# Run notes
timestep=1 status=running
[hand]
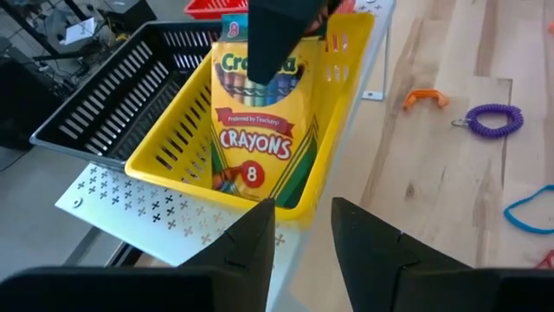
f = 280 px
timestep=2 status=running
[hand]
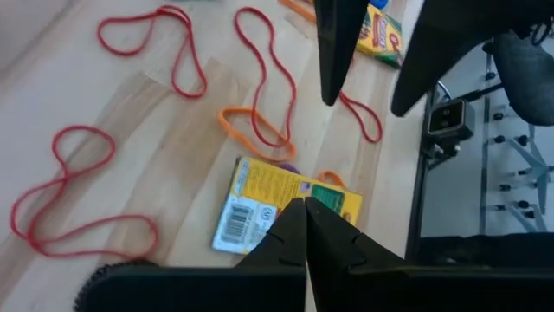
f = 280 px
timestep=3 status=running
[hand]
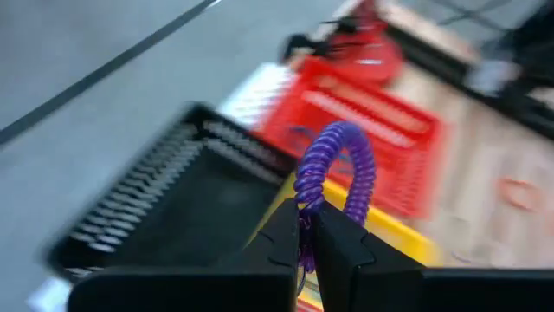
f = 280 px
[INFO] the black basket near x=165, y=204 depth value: 0.244 m
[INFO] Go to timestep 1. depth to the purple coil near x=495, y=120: 0.332 m
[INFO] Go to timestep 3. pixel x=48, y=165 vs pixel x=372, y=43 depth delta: 0.672 m
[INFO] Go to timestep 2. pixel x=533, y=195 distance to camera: 2.239 m
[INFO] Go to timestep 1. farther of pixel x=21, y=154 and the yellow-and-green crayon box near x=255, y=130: Pixel x=21, y=154
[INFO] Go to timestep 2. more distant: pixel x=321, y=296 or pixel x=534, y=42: Pixel x=534, y=42
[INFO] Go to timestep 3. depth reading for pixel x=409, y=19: 0.669 m
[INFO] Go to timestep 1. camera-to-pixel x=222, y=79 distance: 0.171 m
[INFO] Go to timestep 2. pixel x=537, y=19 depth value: 0.135 m
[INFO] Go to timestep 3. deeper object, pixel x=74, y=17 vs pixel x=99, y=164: Pixel x=74, y=17
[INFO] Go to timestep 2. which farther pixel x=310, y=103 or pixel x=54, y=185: Pixel x=310, y=103
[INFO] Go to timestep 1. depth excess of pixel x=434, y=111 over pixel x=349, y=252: 0.276 m
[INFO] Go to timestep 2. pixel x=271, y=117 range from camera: 0.263 m
